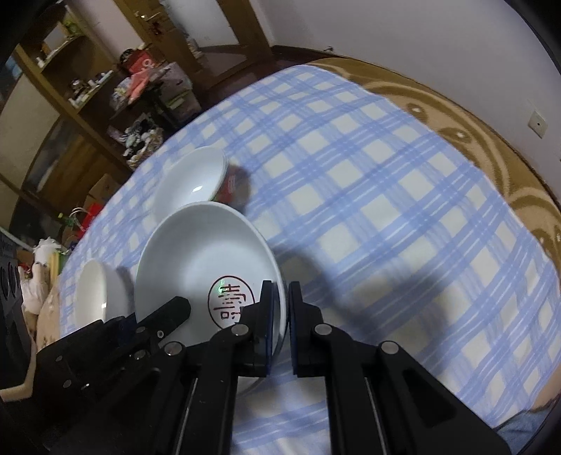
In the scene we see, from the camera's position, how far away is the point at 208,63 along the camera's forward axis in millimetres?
1365

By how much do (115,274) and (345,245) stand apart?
29.5 centimetres

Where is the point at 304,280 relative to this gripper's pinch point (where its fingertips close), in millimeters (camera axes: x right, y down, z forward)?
(20, 6, 55)

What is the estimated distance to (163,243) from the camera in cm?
14.1

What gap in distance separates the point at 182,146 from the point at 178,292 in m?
0.30

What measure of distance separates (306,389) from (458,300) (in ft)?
0.48

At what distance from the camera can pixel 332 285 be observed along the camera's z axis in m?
0.17

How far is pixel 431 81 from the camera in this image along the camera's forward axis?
2.176ft

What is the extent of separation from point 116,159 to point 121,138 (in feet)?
0.48

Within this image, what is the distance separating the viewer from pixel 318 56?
1.18 metres

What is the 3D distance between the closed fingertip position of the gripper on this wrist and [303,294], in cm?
5.7

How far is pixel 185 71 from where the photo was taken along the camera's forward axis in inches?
50.24

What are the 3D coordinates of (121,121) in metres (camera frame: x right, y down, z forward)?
(-1.090, -0.766, 1.035)

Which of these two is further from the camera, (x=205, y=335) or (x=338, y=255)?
(x=338, y=255)

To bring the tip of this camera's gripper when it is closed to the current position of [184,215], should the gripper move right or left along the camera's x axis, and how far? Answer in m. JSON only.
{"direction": "left", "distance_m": 0.064}

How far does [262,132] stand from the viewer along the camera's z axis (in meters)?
0.28

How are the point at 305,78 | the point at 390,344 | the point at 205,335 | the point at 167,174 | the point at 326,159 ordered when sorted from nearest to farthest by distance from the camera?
1. the point at 390,344
2. the point at 205,335
3. the point at 326,159
4. the point at 167,174
5. the point at 305,78

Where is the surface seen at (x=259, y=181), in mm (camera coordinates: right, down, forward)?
(-23, -59, 243)

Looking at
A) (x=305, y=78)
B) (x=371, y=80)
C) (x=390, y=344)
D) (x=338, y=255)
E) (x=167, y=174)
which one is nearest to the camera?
(x=390, y=344)

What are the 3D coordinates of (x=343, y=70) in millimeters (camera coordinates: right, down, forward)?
(121, -312, 315)

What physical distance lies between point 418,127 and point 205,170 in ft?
0.90

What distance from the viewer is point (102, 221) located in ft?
1.20

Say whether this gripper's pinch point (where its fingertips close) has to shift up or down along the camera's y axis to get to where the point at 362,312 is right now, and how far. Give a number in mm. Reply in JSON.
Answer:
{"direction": "down", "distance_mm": 26}

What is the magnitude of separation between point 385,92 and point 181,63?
1769 mm

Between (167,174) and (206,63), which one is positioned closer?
(167,174)

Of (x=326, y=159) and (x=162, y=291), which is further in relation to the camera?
(x=326, y=159)

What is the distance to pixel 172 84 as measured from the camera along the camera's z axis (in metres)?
1.03
